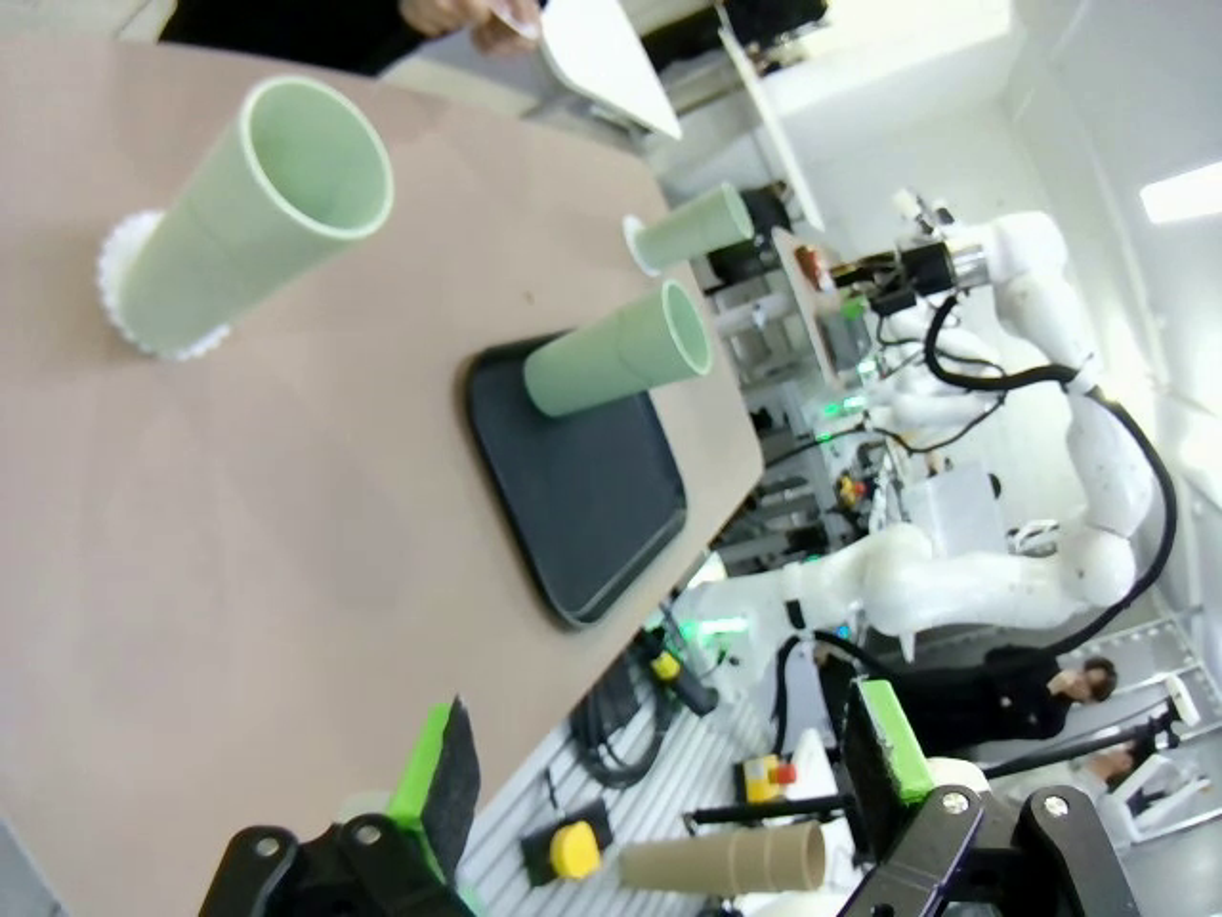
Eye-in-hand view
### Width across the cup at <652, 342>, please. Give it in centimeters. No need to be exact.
7

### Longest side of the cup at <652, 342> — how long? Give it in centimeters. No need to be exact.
17

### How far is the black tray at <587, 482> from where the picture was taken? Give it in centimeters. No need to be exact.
69

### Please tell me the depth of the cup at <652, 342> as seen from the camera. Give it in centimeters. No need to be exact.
56

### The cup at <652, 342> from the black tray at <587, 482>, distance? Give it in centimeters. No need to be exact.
18

